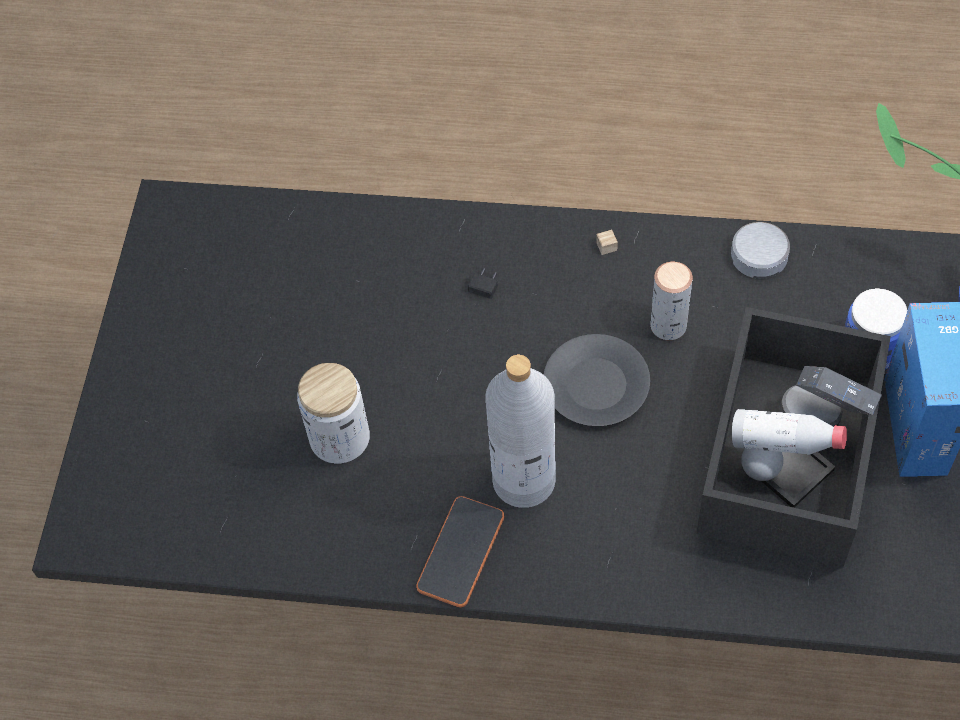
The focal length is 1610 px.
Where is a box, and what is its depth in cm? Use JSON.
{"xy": [838, 390], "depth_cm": 212.6}
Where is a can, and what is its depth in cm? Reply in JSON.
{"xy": [671, 300], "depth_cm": 225.5}
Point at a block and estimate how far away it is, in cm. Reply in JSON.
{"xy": [606, 242], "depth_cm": 241.6}
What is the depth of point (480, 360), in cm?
234.8
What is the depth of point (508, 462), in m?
2.114
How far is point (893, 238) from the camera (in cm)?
242.5
